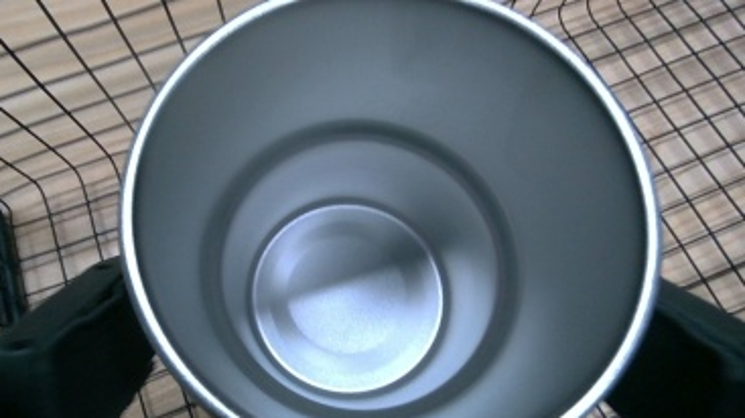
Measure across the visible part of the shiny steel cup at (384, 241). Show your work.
True size ≈ 7.2 cm
Edges: (122, 241), (656, 241)
Size in pixels = 656 - 122 = 534 px
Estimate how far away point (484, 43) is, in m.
0.077
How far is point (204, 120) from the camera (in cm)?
8.0
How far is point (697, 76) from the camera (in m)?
0.169
